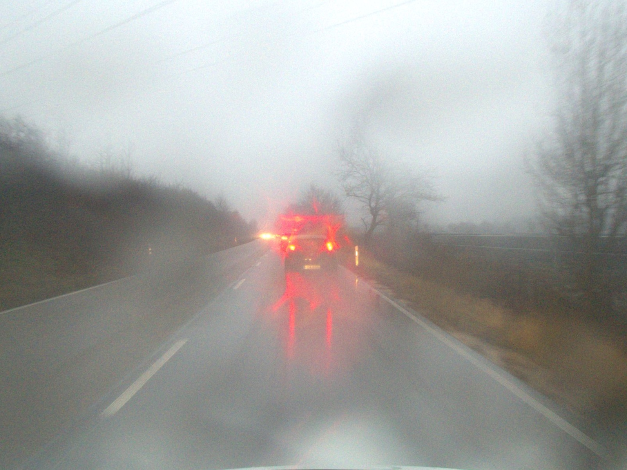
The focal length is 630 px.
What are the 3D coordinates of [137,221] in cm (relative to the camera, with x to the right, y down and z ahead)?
(-1163, -85, 4189)

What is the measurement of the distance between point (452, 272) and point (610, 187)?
885 centimetres

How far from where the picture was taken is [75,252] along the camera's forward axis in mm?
27343

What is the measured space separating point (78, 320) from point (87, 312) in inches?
46.8

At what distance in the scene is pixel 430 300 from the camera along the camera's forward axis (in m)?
14.1

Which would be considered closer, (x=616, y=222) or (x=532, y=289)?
(x=616, y=222)

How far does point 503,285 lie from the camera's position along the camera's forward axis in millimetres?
20845

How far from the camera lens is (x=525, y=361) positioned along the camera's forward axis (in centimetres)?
810

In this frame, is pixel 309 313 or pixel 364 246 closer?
pixel 309 313

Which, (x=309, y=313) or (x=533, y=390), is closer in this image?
(x=533, y=390)

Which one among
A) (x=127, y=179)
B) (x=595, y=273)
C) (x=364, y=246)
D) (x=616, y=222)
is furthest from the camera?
(x=127, y=179)

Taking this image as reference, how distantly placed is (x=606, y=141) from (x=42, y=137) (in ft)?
67.9

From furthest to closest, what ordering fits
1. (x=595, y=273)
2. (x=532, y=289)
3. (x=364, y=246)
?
(x=364, y=246) → (x=532, y=289) → (x=595, y=273)

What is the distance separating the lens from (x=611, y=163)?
50.5ft

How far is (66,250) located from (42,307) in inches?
577

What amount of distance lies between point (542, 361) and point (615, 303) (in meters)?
8.76

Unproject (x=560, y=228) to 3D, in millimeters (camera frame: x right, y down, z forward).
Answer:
(6321, -158, 16147)

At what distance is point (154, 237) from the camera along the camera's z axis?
28.6m

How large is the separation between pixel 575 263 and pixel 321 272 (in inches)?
274

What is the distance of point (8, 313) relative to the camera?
39.7 feet

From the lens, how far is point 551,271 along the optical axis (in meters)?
19.8

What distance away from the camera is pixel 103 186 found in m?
35.7

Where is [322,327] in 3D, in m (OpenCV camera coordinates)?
(0.27, 2.58, 18.61)
